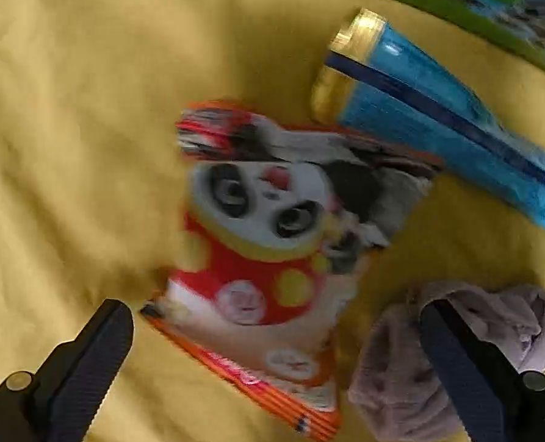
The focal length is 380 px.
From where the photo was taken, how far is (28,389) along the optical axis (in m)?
0.061

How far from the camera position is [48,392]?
0.062 meters

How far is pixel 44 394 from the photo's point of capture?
0.202 ft

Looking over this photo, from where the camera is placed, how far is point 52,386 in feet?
0.211
